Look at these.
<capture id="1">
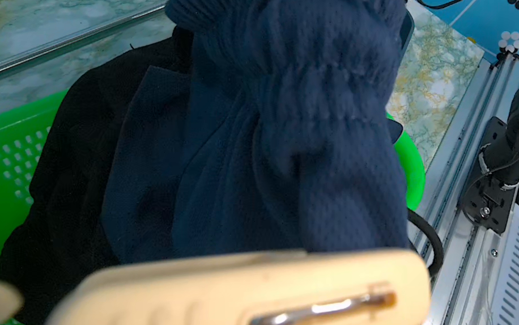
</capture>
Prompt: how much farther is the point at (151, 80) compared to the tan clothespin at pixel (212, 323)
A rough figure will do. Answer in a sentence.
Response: The front-to-back separation from the tan clothespin at pixel (212, 323) back to the point at (151, 80) is 9 inches.

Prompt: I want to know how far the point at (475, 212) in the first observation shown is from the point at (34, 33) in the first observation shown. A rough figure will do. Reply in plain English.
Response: Straight-line distance, the point at (475, 212) in the first observation shown to the point at (34, 33) in the first observation shown: 23 inches.

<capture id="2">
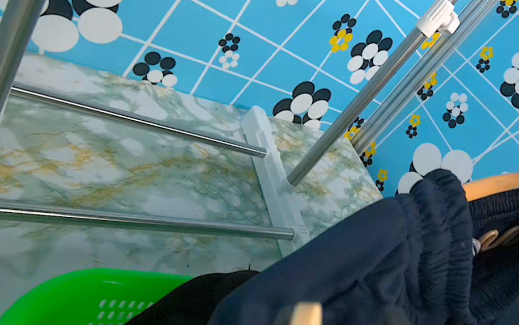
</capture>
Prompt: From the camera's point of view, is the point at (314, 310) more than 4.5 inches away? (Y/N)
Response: N

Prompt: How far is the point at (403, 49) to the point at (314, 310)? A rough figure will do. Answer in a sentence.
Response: The distance from the point at (403, 49) to the point at (314, 310) is 19 inches.

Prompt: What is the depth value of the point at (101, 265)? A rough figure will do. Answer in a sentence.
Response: The distance from the camera to the point at (101, 265) is 18 inches.

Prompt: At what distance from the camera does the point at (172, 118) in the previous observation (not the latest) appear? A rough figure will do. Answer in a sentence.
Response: The point at (172, 118) in the previous observation (not the latest) lies at roughly 12 inches from the camera.

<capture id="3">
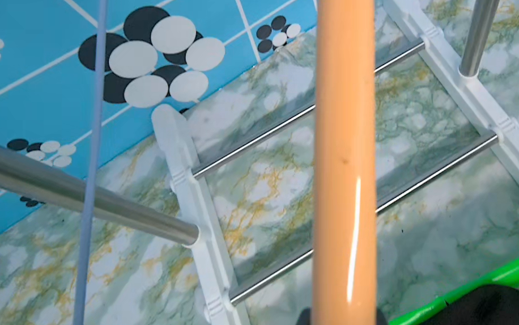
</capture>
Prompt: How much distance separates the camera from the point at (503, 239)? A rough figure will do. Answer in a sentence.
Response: In camera coordinates, the point at (503, 239) has a depth of 16 inches.

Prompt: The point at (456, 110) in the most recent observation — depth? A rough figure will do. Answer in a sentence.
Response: The z-distance from the camera to the point at (456, 110) in the most recent observation is 19 inches.

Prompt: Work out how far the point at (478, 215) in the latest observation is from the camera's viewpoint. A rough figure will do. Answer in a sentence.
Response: The estimated depth of the point at (478, 215) in the latest observation from the camera is 17 inches.

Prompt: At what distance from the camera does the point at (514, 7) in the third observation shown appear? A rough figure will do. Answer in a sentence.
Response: The photo places the point at (514, 7) in the third observation shown at a depth of 19 inches.

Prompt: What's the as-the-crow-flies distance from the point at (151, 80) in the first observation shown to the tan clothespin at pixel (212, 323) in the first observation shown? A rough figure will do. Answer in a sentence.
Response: The distance separating the point at (151, 80) in the first observation shown and the tan clothespin at pixel (212, 323) in the first observation shown is roughly 10 inches.

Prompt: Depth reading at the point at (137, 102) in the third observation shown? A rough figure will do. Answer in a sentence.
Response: The camera's distance to the point at (137, 102) in the third observation shown comes out to 23 inches.

